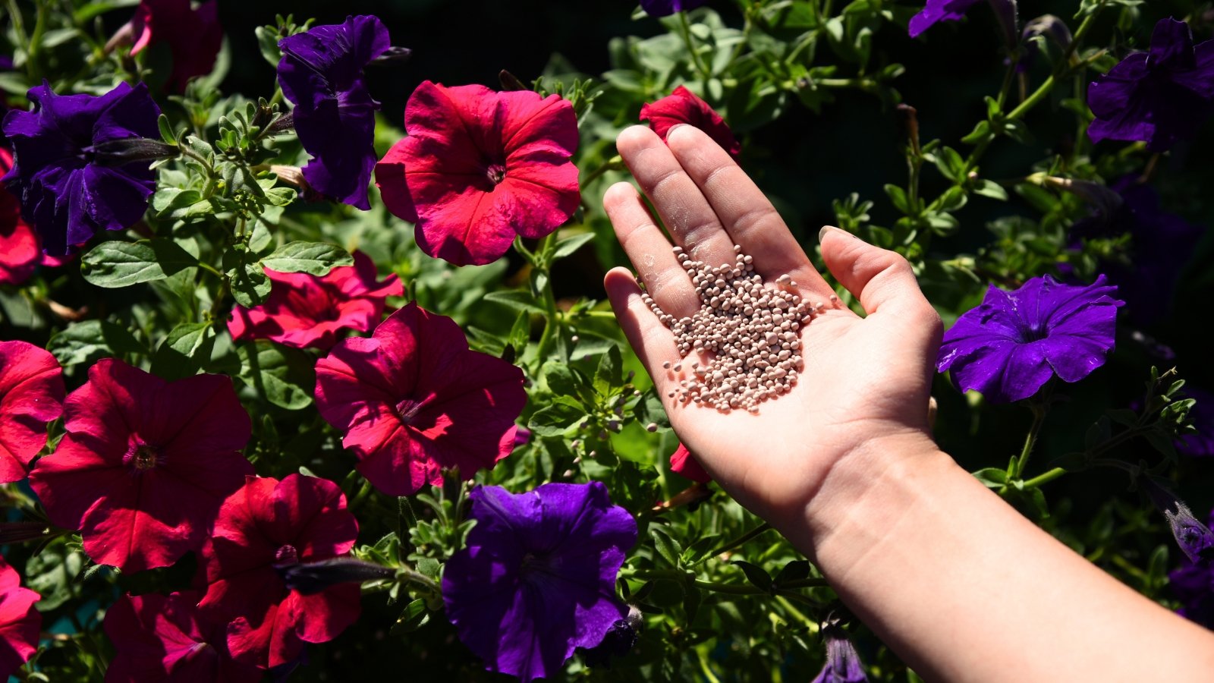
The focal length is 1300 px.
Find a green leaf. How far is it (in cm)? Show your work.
Pixel: (133, 262)
Opposite edges: (80, 268), (197, 259)
Size in pixels = √((197 - 80)² + (268 - 259)²) = 117 px
Physical size ≈ 4.8 cm
Depth = focal length × physical size / size in pixels = 1300 × 4.8 / 117 = 53.3 cm
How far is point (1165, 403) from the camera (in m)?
0.50
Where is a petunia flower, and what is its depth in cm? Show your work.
Pixel: (143, 463)
Opposite edges: (64, 527), (231, 385)
Size in pixels = √((231 - 64)² + (527 - 385)²) = 219 px
Physical size ≈ 8.5 cm
Depth = focal length × physical size / size in pixels = 1300 × 8.5 / 219 = 50.5 cm
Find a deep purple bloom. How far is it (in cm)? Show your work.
Pixel: (539, 576)
Opposite edges: (483, 659), (600, 484)
Size in pixels = √((600 - 483)² + (659 - 484)²) = 211 px
Physical size ≈ 7.8 cm
Depth = focal length × physical size / size in pixels = 1300 × 7.8 / 211 = 48.1 cm
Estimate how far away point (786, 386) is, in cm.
54.1
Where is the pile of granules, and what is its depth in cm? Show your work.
Pixel: (738, 335)
Opposite edges: (734, 250), (740, 407)
Size in pixels = √((740 - 734)² + (407 - 250)²) = 157 px
Physical size ≈ 6.8 cm
Depth = focal length × physical size / size in pixels = 1300 × 6.8 / 157 = 56.3 cm
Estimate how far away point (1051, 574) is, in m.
0.47
